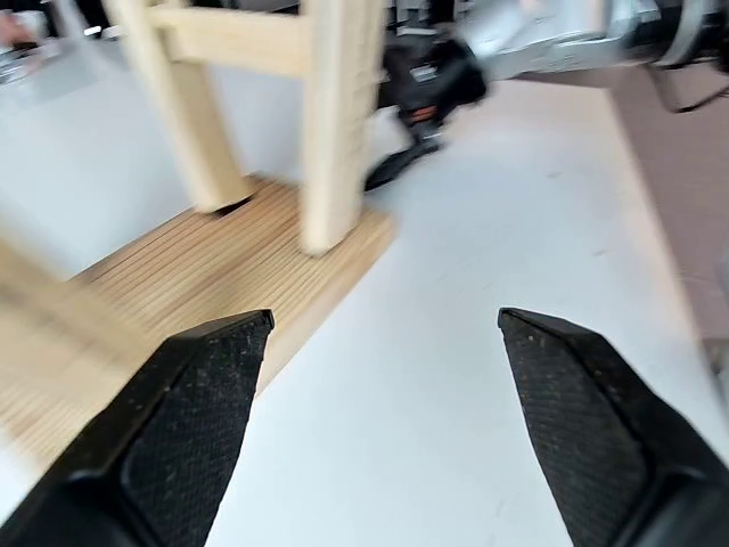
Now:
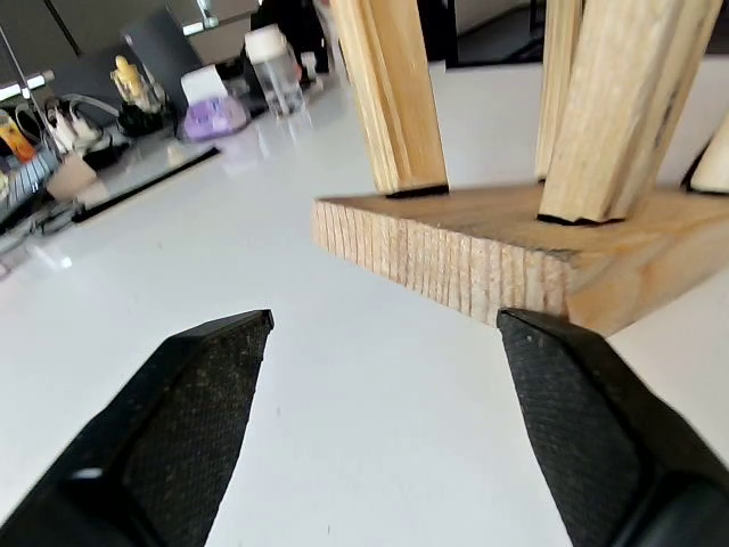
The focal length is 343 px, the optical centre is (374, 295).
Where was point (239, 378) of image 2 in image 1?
on the gripper
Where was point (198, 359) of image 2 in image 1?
on the gripper
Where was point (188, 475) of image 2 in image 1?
on the gripper
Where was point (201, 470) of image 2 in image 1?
on the gripper
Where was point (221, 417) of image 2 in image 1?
on the gripper
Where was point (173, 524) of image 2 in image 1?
on the gripper
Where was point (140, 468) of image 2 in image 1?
on the gripper
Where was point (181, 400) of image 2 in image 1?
on the gripper
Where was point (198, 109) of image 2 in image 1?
out of view
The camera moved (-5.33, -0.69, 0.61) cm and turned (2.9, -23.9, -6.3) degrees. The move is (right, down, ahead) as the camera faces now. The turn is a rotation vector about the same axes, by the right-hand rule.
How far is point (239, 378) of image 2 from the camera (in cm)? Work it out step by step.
In image 1: it moves with the camera, so can't triangulate
Estimated depth ≈ 8.3 cm
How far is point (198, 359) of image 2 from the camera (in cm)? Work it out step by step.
In image 1: it moves with the camera, so can't triangulate
Estimated depth ≈ 6.6 cm
